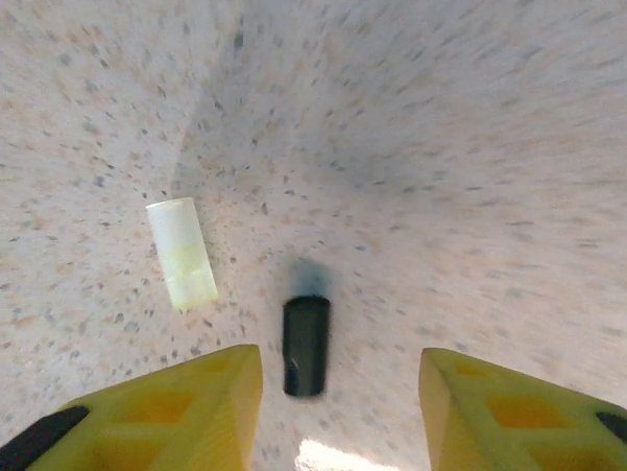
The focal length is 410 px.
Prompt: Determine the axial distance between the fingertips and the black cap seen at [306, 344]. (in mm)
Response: 33

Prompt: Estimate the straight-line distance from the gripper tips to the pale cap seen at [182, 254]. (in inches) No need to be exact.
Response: 3

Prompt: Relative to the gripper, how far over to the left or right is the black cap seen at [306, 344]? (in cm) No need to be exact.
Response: 1 to the left

